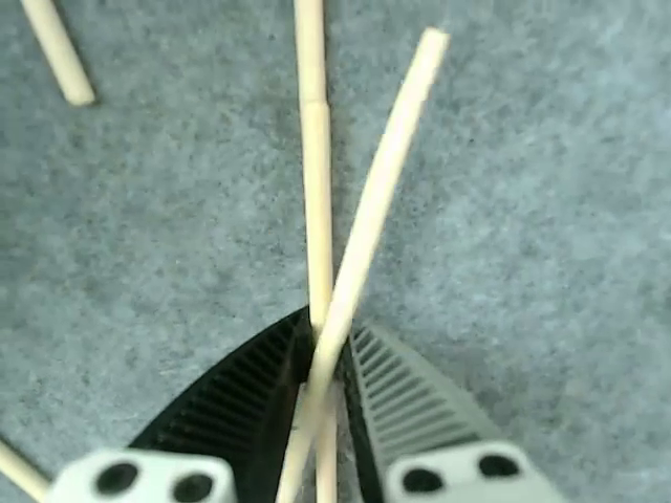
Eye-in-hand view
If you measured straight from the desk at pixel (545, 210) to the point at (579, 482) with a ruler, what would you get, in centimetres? 7.2 centimetres
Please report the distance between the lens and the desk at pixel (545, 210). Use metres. Looks like 0.110 metres.
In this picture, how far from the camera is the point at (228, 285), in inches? The point at (228, 285) sits about 5.0 inches away.
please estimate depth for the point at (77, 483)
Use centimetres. About 7.1 centimetres.
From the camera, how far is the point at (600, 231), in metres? Around 0.110 metres.
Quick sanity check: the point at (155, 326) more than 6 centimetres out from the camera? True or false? true
